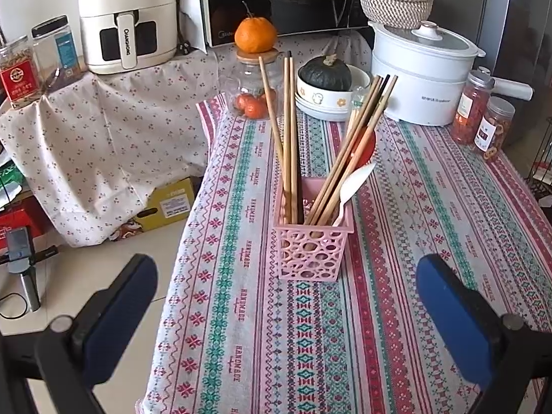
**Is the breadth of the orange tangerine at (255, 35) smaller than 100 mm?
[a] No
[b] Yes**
b

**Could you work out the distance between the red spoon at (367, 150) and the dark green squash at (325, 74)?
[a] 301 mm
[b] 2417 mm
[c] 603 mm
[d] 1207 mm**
a

